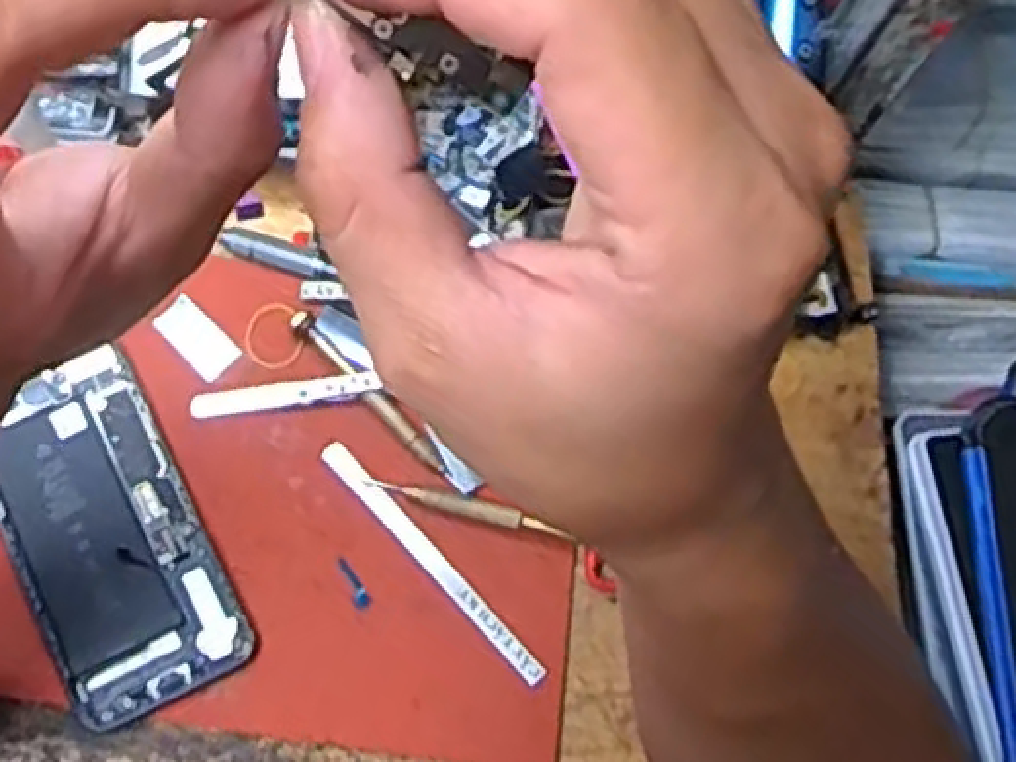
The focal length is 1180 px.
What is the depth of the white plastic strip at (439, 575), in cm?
49.3
